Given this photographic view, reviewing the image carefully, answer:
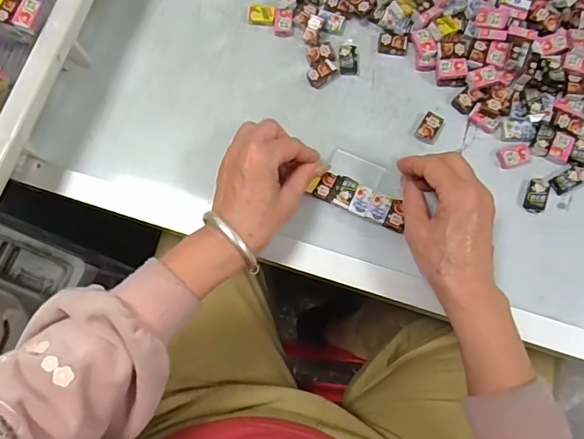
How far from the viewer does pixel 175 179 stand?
0.427 m

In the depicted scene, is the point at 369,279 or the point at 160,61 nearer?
the point at 369,279

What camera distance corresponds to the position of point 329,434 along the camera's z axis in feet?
1.337

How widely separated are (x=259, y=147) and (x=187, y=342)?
0.718 feet

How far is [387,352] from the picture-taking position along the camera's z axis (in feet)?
1.822

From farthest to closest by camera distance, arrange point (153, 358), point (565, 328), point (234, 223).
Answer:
point (565, 328), point (234, 223), point (153, 358)

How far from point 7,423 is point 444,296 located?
0.958ft

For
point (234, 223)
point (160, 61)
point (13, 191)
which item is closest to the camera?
point (234, 223)

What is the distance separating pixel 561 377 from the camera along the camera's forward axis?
0.489 meters

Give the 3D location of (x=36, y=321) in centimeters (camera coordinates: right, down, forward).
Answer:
(-17.5, 7.0, 31.9)

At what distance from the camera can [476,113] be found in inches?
16.81

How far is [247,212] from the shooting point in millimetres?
347

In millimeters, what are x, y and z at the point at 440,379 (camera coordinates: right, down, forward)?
(147, 159, 465)

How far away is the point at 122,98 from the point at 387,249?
28.4cm

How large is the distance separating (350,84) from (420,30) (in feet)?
0.263

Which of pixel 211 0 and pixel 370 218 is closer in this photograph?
pixel 370 218

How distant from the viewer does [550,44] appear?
1.379ft

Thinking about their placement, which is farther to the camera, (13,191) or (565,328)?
(13,191)

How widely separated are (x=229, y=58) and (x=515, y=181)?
0.289m

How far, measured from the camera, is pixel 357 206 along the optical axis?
0.410 metres

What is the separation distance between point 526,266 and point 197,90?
0.338 meters

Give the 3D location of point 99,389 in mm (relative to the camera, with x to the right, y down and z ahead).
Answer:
(-121, 107, 294)

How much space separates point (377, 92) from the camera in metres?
0.441
